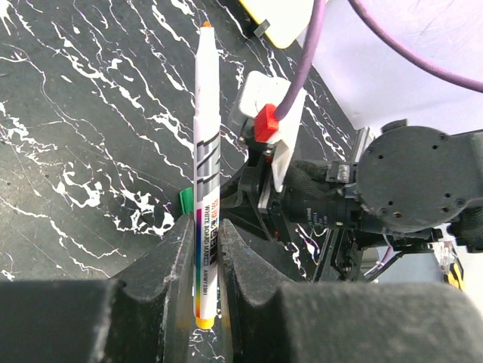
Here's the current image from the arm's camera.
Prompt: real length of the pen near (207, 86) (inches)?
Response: 4.9 in.

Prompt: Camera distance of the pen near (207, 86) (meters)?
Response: 0.110 m.

